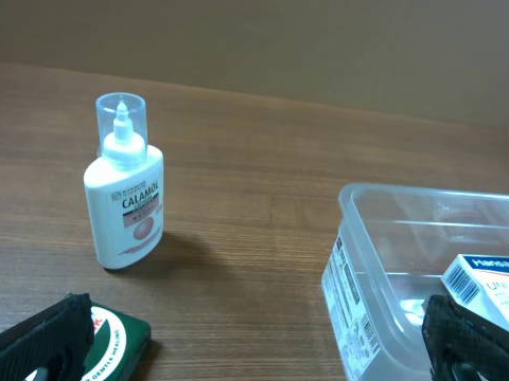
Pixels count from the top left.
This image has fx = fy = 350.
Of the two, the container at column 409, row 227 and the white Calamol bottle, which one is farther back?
the container
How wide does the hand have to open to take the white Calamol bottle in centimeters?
approximately 5.5 cm
